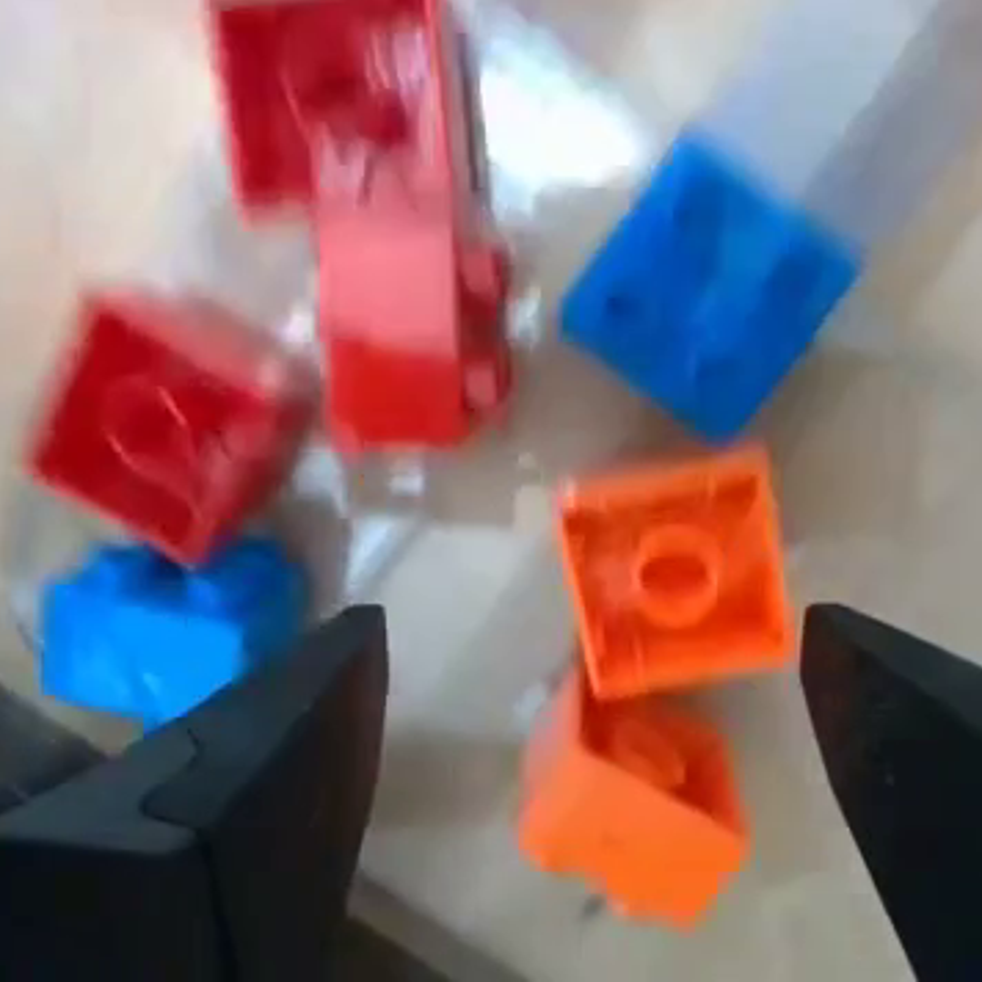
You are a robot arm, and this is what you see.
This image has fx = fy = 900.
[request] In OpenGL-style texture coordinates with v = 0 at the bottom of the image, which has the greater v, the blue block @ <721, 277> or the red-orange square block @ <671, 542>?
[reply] the blue block
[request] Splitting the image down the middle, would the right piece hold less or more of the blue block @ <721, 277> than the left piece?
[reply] more
